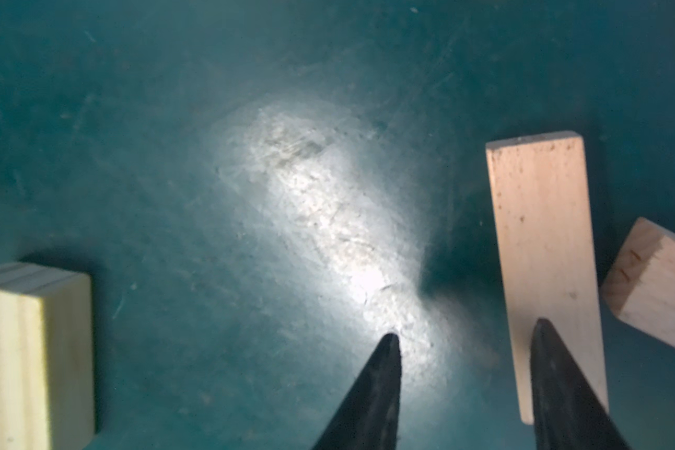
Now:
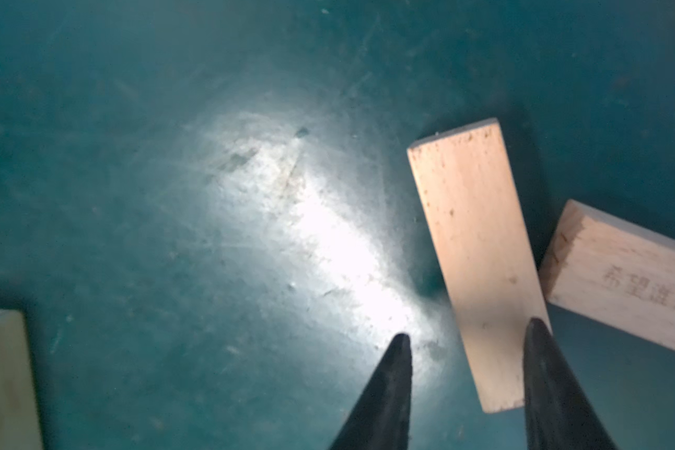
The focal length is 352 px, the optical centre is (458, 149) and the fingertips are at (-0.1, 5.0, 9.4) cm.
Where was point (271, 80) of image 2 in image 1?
[354, 72]
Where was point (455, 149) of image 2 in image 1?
[535, 156]
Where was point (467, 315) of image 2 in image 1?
[520, 325]
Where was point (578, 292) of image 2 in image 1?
[648, 312]
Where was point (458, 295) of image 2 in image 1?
[515, 303]
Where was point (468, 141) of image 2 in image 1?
[549, 151]
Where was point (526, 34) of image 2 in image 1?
[612, 48]
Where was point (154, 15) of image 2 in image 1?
[247, 2]
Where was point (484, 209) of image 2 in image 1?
[554, 219]
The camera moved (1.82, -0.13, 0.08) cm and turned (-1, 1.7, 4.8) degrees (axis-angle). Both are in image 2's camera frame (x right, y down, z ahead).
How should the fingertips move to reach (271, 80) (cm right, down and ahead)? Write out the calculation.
Match in image 1: (354, 72)
Lens distortion: small
Without the rotation = (354, 72) rotated by (1, -1.7, -4.8) degrees = (336, 74)
Disparity in x = 336 - 271 = 65 px
Pixels from centre = 336 - 458 = -122 px
Depth = (focal length * move right - pixels from centre * move ahead) / disparity = (352 * 1.82 - (-122) * 0.08) / 65 = (640.64 - (-9.76)) / 65 = 650.4 / 65 = 10.0 cm
Right of the camera ~ -5.3 cm
Down from the camera ~ -1.8 cm
From the fingertips = (right, down, depth) - fingertips = (-5.3, -1.8, 10.0) - (-0.1, 5.0, 9.4) = (-5.2, -6.8, 0.6) cm
Between the fingers? no
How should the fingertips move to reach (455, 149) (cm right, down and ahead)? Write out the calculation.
Match in image 1: (535, 156)
Lens distortion: small
Without the rotation = (535, 156) rotated by (1, -1.7, -4.8) degrees = (524, 144)
Disparity in x = 524 - 455 = 69 px
Pixels from centre = 524 - 458 = 66 px
Depth = (focal length * move right - pixels from centre * move ahead) / disparity = (352 * 1.82 - 66 * 0.08) / 69 = (640.64 - 5.28) / 69 = 635.36 / 69 = 9.2 cm
Right of the camera = (x - centre x) * depth / focal length = (455 - 458) * 9.2 / 352 = -0.1 cm
Down from the camera = (y - centre y) * depth / focal length = (149 - 149) * 9.2 / 352 = 0.0 cm
From the fingertips = (right, down, depth) - fingertips = (-0.1, 0.0, 9.2) - (-0.1, 5.0, 9.4) = (0.0, -5.0, -0.2) cm
Between the fingers? no
